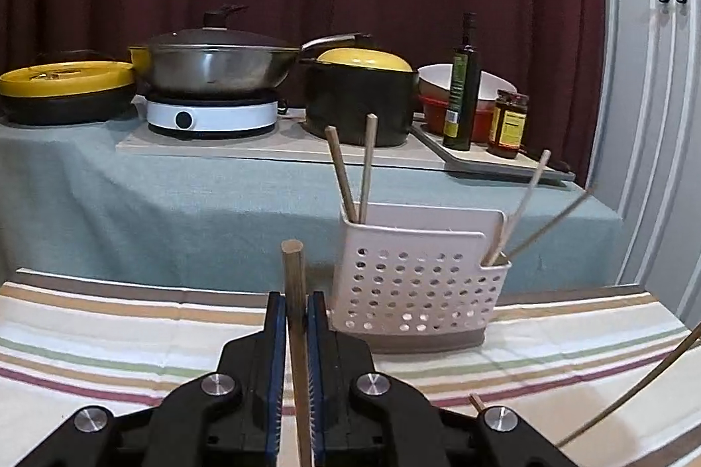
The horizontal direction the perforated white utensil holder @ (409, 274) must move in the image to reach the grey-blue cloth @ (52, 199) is left.
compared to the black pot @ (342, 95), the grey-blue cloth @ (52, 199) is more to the left in this shot.
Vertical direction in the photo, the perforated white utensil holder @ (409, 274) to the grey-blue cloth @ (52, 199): up.
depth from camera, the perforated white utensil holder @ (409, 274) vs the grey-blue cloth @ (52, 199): closer
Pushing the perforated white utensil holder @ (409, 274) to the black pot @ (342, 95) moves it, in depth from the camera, farther
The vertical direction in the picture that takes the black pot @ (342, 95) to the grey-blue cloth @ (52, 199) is down.
